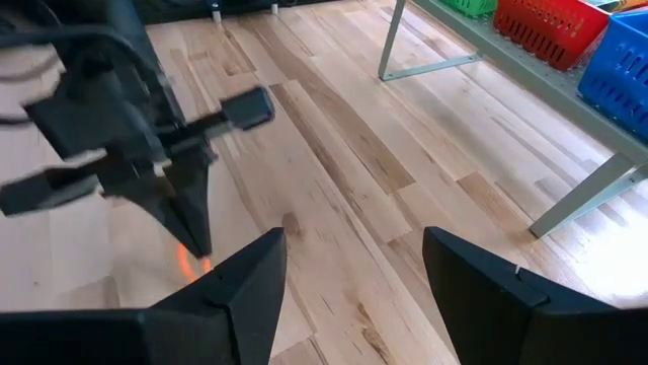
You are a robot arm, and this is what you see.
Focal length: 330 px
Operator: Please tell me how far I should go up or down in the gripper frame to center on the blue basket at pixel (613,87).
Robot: It's 3.6 cm up in the gripper's frame.
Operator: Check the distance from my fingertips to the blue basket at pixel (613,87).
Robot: My estimate: 26.1 cm.
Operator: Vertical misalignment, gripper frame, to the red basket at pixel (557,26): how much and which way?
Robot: About 8.2 cm up.
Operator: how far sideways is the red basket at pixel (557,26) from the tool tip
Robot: Something like 18.5 cm to the right.
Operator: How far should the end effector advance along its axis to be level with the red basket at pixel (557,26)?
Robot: About 21.5 cm, forward only.
